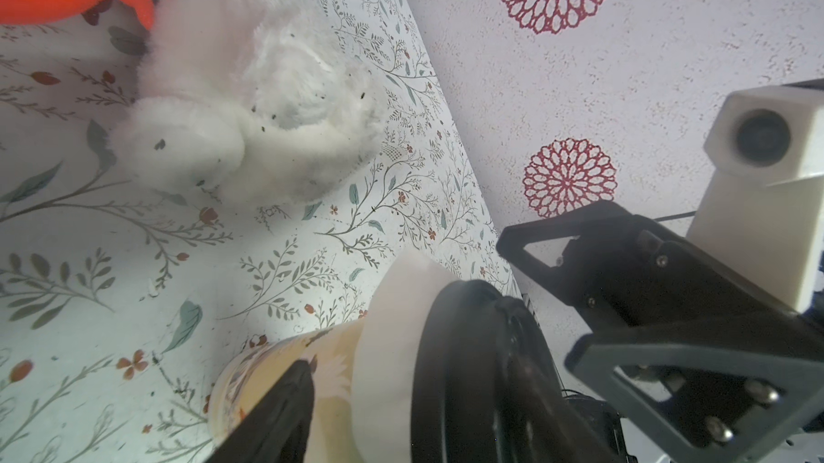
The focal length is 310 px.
[request] Scanning the photo from its left edge to its right, does the centre come after or before the white plush dog?
[reply] After.
[request] Suppose two copies of the white plush dog slid sideways at the same speed in opposite directions. Which way, right or left, is the one that exits the photo first going?
[reply] Left.
